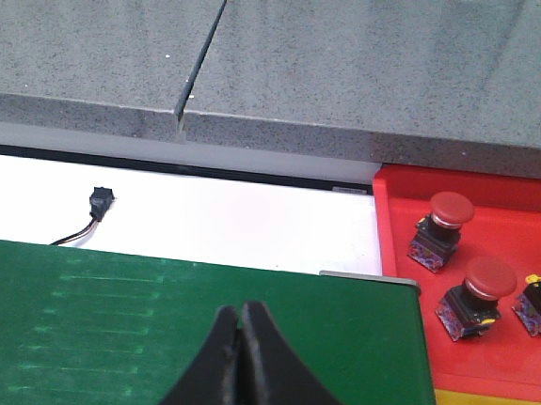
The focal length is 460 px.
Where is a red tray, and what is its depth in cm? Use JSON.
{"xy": [498, 364], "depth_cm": 38.4}
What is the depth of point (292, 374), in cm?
8.1
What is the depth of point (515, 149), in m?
0.44
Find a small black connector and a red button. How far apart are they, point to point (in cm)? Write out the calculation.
Small black connector: pixel (101, 199), depth ≈ 49.0 cm
Red button: pixel (452, 207), depth ≈ 40.2 cm
Offset in the image plane ≈ 33.2 cm
Depth offset = 49.0 - 40.2 = 8.8 cm
Straight-line distance = √(offset in the image plane² + depth offset²) = √(33.2² + 8.8²) = 34.3 cm
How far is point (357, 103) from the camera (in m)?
0.48
